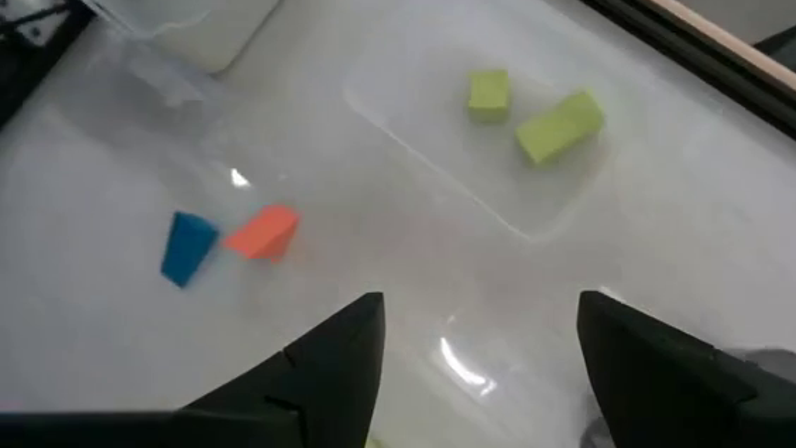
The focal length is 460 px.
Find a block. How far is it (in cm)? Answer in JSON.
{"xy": [192, 232], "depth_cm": 38.4}
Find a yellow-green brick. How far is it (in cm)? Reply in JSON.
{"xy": [490, 95], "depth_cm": 34.4}
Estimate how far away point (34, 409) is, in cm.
41.9
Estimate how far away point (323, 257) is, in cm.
38.7
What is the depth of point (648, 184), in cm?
34.9
